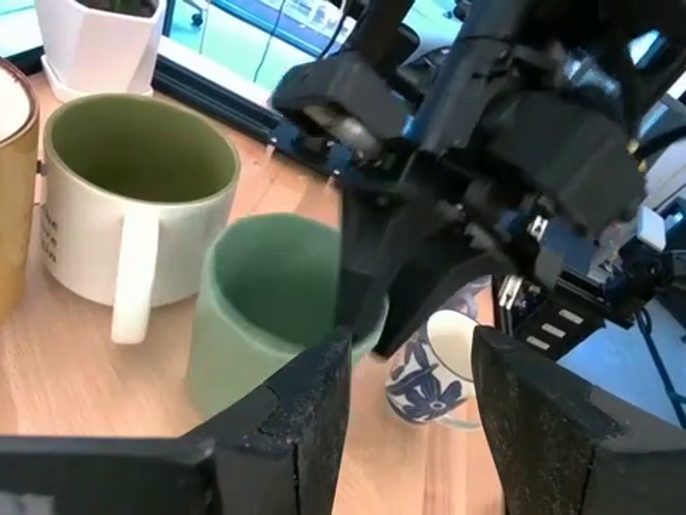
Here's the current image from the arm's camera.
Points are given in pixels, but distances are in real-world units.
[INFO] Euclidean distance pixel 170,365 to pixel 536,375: 25.3 cm
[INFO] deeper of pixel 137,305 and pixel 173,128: Pixel 173,128
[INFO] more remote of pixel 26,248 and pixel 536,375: Pixel 26,248
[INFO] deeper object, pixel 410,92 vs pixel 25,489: Pixel 410,92
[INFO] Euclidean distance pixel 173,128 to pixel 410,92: 86.6 cm
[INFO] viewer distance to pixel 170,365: 28.4 cm
